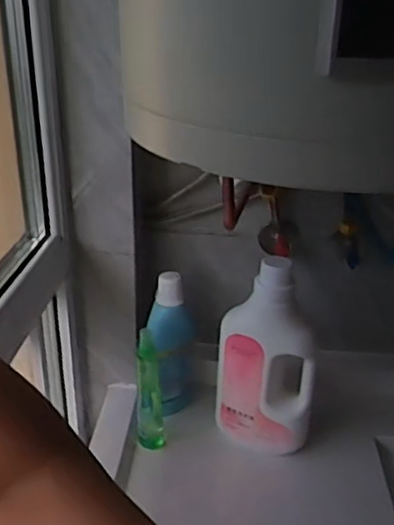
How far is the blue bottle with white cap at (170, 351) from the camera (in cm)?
98.6
